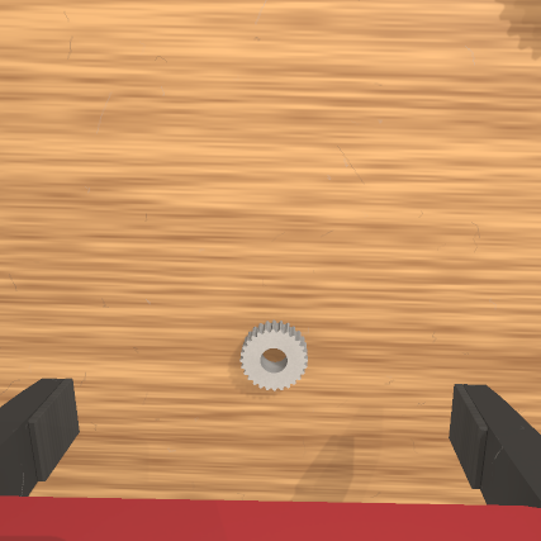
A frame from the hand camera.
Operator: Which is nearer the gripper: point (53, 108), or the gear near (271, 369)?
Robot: Checking point (53, 108) against the gear near (271, 369), the one nearer my gripper is the gear near (271, 369).
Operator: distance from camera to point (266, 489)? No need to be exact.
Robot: The depth of point (266, 489) is 7 inches.
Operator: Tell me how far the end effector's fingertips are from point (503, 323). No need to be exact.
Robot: The gap between the jaw tips and point (503, 323) is about 4 inches.
